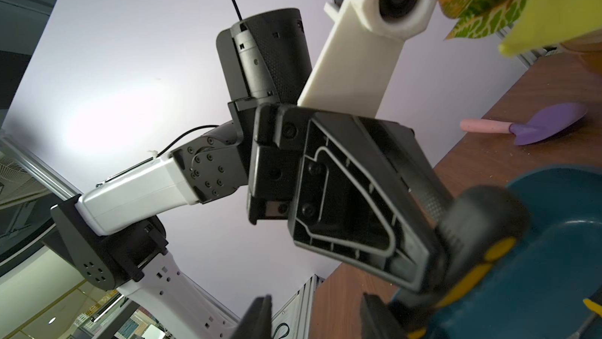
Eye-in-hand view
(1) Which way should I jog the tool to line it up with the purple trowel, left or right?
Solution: right
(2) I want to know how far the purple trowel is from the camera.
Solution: 353 mm
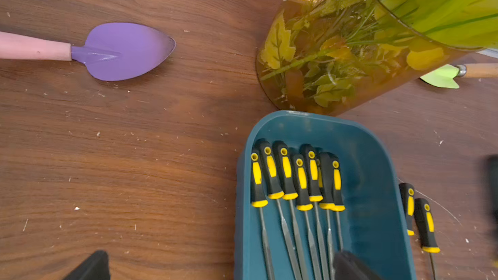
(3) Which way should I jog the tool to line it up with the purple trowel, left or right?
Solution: left
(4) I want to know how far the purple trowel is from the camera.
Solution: 278 mm
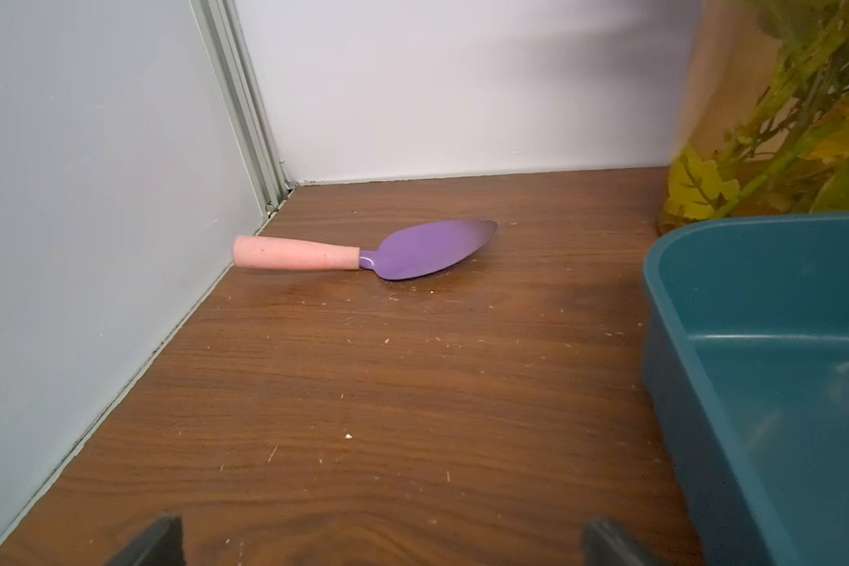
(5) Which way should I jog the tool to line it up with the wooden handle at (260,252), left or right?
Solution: left
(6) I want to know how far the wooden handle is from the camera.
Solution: 347 mm
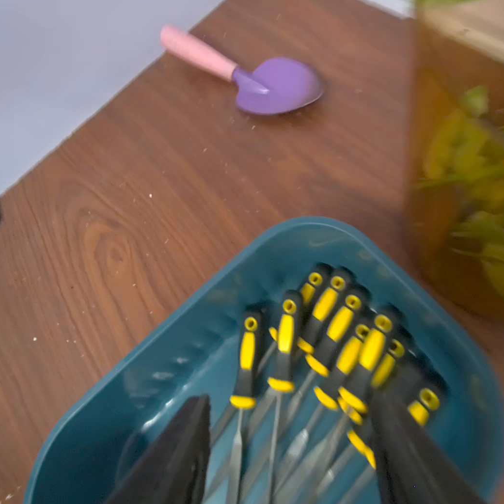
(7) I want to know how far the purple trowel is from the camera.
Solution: 361 mm
